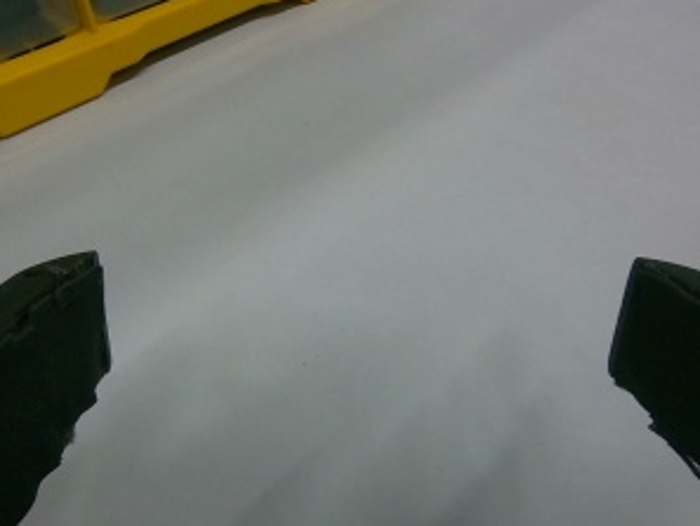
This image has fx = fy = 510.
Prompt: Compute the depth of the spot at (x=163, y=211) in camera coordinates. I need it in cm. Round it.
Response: Roughly 19 cm

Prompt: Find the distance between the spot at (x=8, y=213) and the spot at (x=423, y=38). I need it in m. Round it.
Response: Roughly 0.22 m

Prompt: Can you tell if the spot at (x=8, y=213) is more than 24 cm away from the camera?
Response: No

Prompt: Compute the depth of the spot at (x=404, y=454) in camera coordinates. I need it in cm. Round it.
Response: Roughly 14 cm

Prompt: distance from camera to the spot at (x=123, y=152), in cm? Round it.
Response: Roughly 21 cm

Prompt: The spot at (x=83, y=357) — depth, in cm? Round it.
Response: Roughly 8 cm

